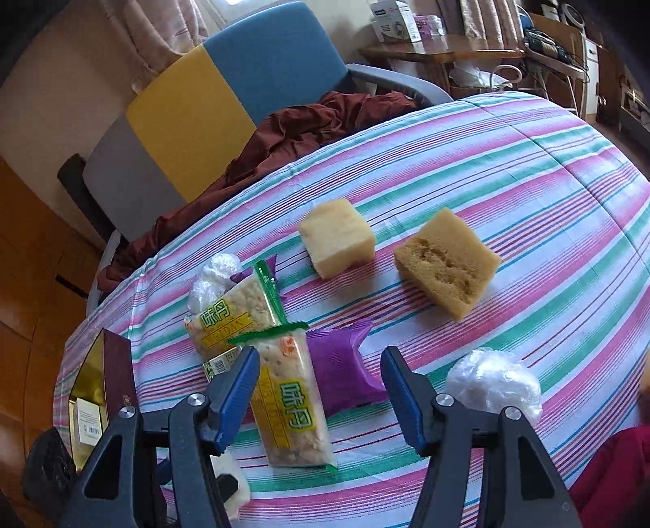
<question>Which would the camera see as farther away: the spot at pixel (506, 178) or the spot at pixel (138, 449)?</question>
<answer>the spot at pixel (506, 178)</answer>
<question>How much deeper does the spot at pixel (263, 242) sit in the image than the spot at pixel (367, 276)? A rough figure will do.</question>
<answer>76 mm</answer>
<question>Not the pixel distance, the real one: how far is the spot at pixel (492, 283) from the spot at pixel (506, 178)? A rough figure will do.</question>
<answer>138 mm</answer>
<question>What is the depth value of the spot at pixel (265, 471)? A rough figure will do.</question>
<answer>156 mm</answer>
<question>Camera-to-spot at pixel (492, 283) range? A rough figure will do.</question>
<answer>164 mm</answer>
